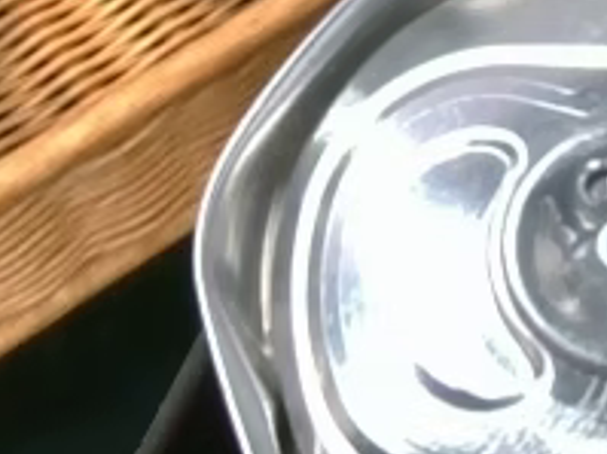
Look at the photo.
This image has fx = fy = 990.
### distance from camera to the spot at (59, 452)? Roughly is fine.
257 mm.

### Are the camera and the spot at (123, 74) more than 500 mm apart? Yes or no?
No.

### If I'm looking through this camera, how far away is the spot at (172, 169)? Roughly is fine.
247 mm.

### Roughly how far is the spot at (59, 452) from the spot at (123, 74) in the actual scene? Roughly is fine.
105 mm.

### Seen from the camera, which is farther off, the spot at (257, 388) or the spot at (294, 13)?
The spot at (294, 13).

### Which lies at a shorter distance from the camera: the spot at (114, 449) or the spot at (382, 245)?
The spot at (382, 245).

